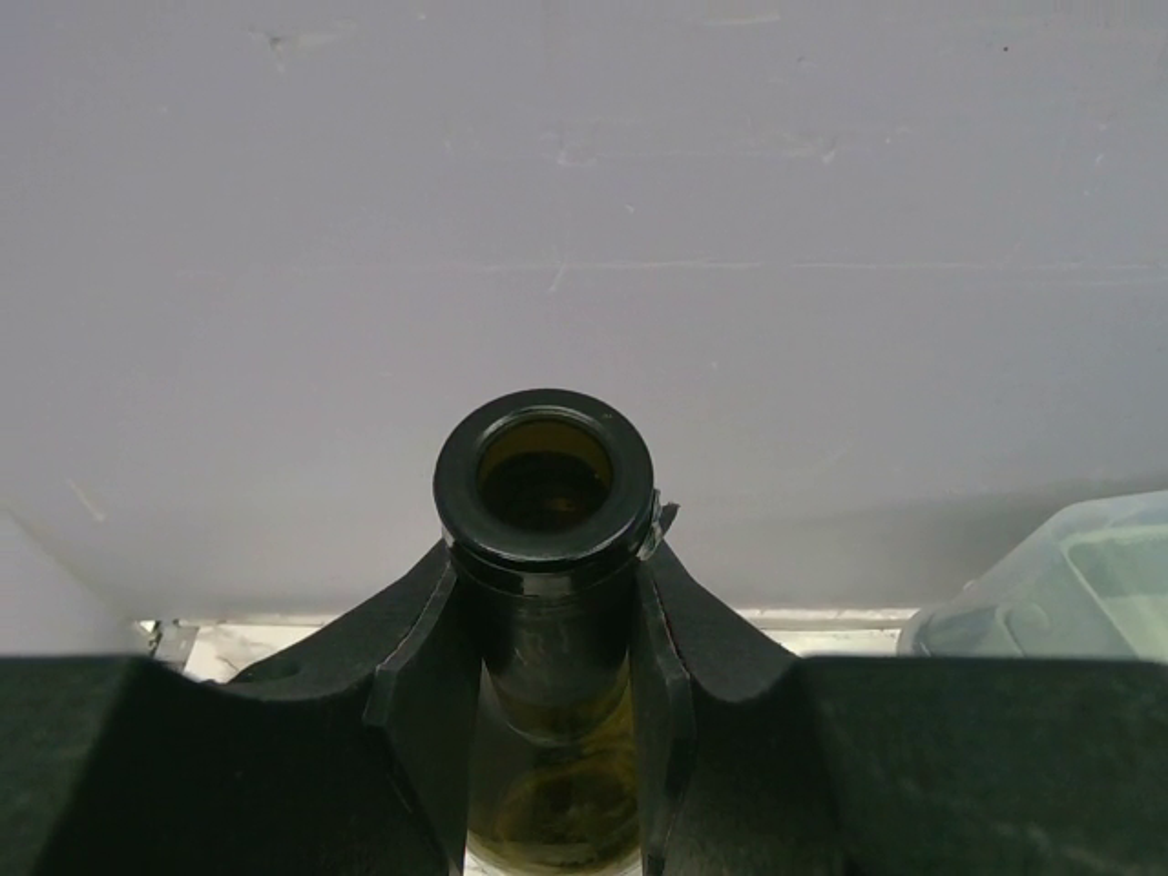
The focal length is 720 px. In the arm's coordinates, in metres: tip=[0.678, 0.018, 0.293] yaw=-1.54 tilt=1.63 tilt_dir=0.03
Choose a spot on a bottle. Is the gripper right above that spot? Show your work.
Bottle: at (544, 497)
Going straight down, the gripper lands at: (557, 537)
Gap right in the picture ≈ -0.001 m
Gap up in the picture ≈ -0.009 m (measured parallel to the ground, though from here the point appears above the landing spot)
Picture right, in the arm's axes = (cos(yaw), sin(yaw)) = (cos(-1.54), sin(-1.54)) = (0.031, -1.000)
Picture up, in the arm's axes = (-sin(yaw), cos(yaw)) = (1.000, 0.031)
Move = gap right * picture right + gap up * picture up = -0.001 * (0.031, -1.000) + (-0.009) * (1.000, 0.031) = (-0.009, 0.001) m
Goal = tip + move = (0.678, 0.018) + (-0.009, 0.001) = (0.669, 0.019) m
Length of the move = sqrt((-0.009)^2 + 0.001^2) = 0.009 m
Lined up (within 0.02 m)? 0.009 < 0.02, so yes
